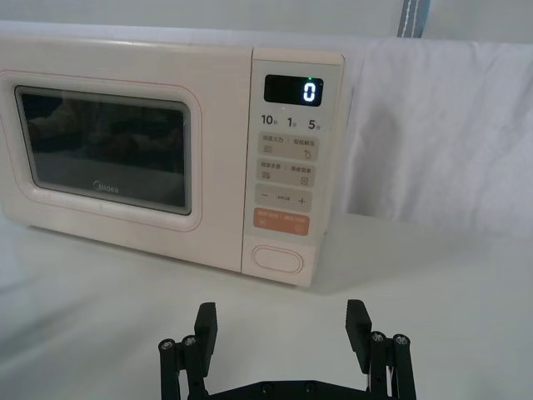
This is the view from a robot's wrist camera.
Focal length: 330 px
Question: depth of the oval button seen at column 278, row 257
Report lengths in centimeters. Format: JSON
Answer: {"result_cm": 35.5}

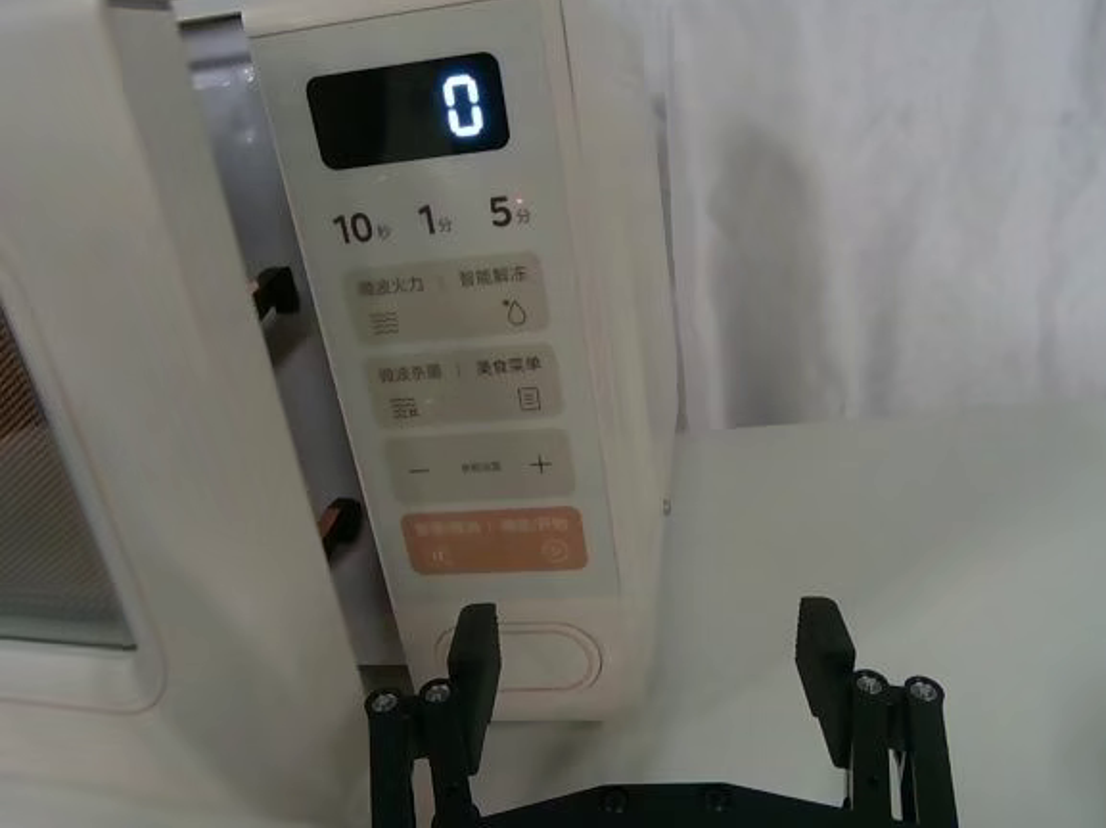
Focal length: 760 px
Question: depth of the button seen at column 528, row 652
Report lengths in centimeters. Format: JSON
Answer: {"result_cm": 25.2}

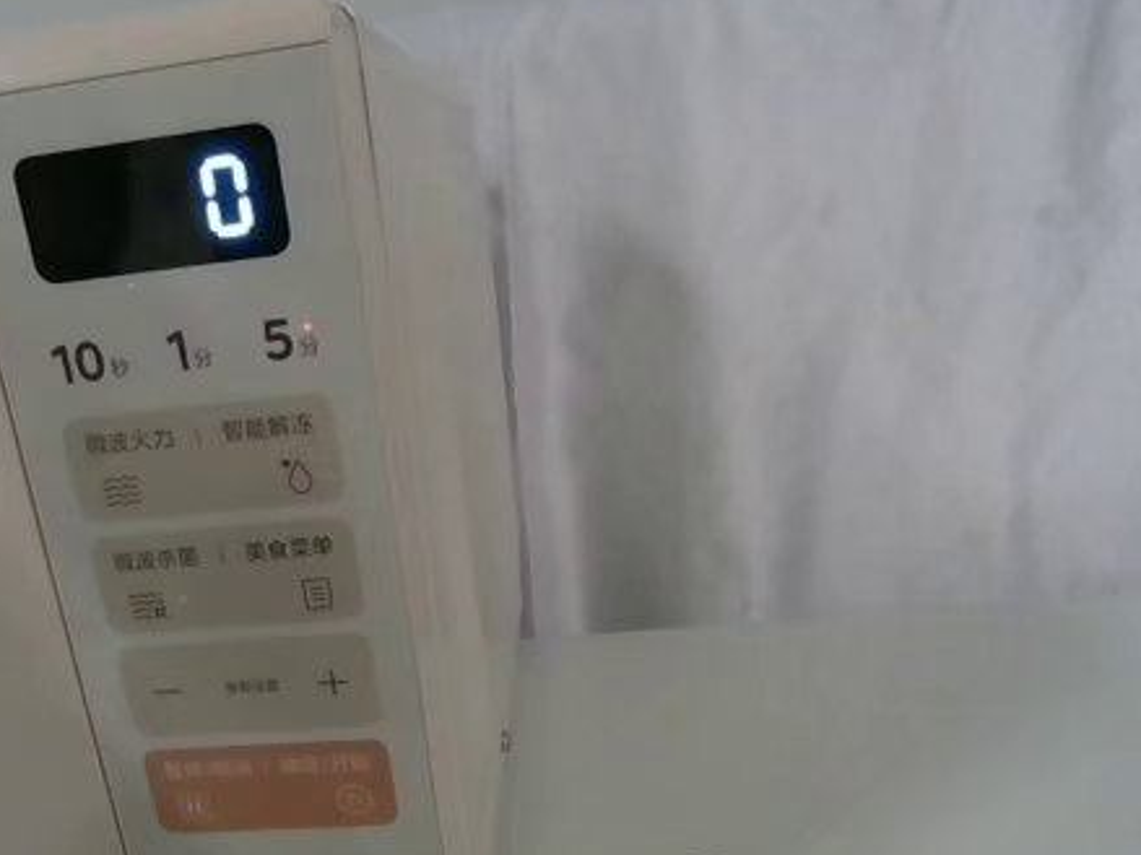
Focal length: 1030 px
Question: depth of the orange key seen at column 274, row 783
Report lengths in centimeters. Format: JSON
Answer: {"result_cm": 23.7}

